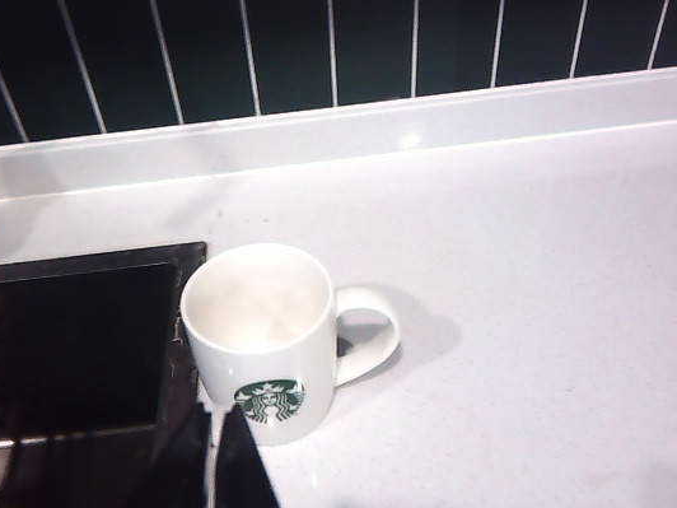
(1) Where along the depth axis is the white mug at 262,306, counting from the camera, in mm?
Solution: ~371 mm
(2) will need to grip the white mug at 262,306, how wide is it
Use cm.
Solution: ~10.6 cm
